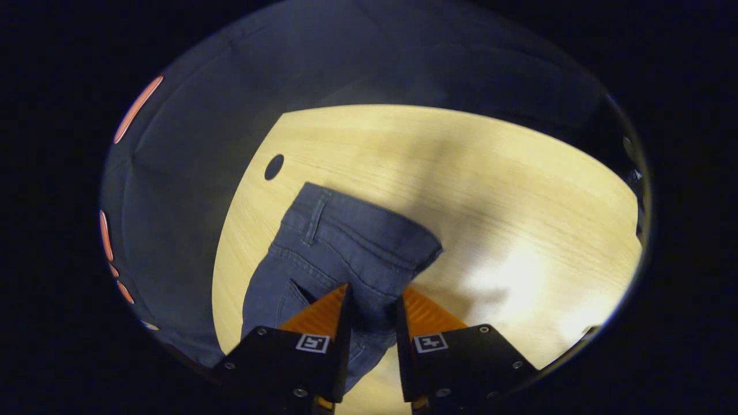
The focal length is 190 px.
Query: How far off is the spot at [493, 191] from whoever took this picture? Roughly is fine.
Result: 13 cm
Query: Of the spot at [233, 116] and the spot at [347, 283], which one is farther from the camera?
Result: the spot at [233, 116]
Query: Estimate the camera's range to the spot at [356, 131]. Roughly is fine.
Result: 23 cm
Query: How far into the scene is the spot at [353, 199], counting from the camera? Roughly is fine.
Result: 18 cm
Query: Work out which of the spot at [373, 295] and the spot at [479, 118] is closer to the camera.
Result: the spot at [373, 295]
